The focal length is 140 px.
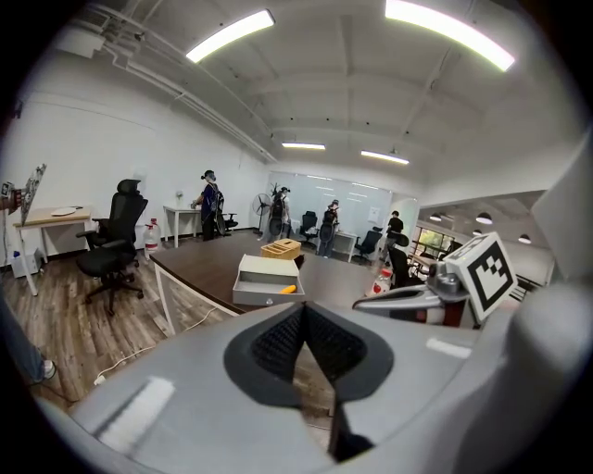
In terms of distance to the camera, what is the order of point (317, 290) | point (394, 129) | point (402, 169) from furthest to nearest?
point (402, 169) > point (394, 129) > point (317, 290)

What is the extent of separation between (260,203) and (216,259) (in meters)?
4.314

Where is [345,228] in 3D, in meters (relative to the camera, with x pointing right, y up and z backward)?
(1.449, 0.268, -4.229)

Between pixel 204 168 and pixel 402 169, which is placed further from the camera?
pixel 402 169

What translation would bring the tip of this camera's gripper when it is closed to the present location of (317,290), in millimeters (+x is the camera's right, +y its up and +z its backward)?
(76, -189, -495)

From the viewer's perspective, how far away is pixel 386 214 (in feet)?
12.622

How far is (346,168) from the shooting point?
13.152 feet

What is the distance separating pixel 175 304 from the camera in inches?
41.06

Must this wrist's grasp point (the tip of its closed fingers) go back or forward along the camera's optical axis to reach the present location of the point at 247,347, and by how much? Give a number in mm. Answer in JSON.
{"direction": "back", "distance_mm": 62}

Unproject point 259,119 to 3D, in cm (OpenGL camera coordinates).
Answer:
(-96.1, 290.9, -280.4)

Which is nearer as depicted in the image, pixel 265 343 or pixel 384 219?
pixel 265 343

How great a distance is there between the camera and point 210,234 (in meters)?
2.620

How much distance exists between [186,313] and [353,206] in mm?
4442

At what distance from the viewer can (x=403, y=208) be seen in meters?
3.713

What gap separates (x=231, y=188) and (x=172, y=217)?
183.4 centimetres

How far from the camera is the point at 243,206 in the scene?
4.368m

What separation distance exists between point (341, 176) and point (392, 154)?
5.576 ft

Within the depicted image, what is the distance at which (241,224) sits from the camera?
4.494 m

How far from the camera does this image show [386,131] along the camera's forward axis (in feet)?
9.141

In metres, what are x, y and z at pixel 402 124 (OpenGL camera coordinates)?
(2.502, 2.713, -2.345)

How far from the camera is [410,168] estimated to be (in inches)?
133.72

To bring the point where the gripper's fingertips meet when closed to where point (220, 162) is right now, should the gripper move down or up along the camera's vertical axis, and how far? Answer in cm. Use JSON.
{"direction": "up", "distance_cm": 198.9}

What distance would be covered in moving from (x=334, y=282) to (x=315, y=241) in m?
3.629

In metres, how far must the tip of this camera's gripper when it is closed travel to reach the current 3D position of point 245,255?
0.584

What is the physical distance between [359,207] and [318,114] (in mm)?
2904

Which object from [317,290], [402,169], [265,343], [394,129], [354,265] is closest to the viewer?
[265,343]

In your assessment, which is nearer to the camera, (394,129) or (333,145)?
(394,129)
